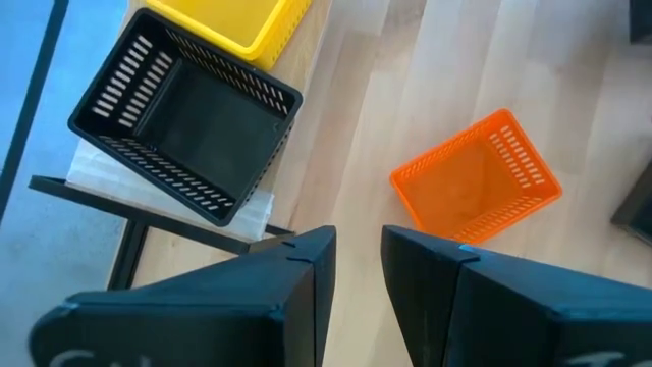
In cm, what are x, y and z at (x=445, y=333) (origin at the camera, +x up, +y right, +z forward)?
(-3.0, 2.4, 6.7)

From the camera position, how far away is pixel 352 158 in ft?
1.418

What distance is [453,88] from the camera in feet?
1.402

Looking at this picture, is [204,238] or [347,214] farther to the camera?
[347,214]

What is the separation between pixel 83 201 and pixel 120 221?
1.146 metres

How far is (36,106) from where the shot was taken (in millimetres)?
1363

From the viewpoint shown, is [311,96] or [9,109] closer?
[311,96]

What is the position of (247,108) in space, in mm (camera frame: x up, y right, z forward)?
(72, -75, 301)

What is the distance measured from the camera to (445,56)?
432 millimetres

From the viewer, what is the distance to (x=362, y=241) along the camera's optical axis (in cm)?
42.1

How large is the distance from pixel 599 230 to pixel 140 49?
52.6 centimetres

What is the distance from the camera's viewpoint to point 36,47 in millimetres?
1401

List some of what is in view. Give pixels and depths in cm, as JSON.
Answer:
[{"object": "shelf", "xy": [257, 208], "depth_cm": 28.9}]

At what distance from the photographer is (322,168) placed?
435 mm

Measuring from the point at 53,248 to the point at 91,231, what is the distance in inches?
6.70

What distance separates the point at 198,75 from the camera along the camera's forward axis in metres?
0.308

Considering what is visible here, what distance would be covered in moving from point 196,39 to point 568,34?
0.450 m

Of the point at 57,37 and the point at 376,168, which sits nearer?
the point at 376,168
